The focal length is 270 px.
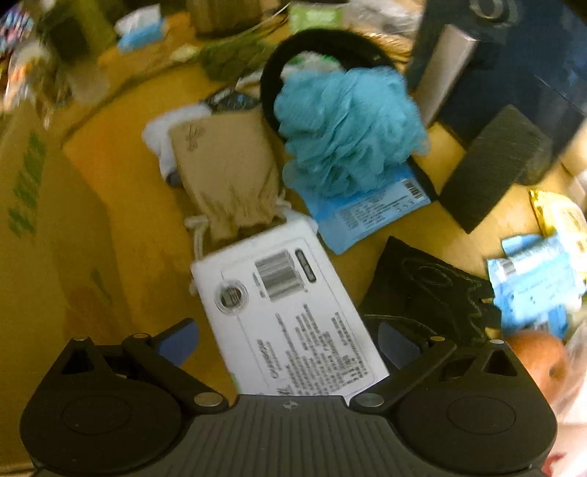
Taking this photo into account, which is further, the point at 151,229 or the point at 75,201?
the point at 151,229

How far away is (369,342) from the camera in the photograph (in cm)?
15.8

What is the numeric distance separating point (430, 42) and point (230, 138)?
0.870 feet

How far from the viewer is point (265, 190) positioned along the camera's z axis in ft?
0.751

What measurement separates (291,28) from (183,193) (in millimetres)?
328

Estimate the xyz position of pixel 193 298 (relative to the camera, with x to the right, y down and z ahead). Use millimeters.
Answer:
(-81, 37, 221)

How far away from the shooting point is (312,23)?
0.304m

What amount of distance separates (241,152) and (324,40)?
0.467 ft

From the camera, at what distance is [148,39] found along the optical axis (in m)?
0.440

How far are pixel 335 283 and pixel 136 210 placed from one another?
0.724 feet

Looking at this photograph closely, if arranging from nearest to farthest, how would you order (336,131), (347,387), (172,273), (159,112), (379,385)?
(379,385) → (347,387) → (336,131) → (172,273) → (159,112)

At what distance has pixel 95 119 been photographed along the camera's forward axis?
0.339 metres

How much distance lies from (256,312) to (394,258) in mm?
125

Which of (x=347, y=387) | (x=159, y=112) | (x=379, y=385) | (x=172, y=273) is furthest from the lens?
(x=159, y=112)

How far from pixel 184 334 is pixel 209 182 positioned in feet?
0.491

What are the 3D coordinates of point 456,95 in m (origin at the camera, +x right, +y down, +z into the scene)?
(0.192, -0.183, 0.236)

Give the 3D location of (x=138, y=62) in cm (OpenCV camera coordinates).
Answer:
(-32.0, -40.6, 41.2)

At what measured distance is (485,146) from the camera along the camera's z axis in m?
0.151

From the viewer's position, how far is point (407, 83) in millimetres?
313

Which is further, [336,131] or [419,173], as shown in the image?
[419,173]

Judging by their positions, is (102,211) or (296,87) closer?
(296,87)

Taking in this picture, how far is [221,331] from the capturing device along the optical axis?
160 mm

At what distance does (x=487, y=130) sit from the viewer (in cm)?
14.8
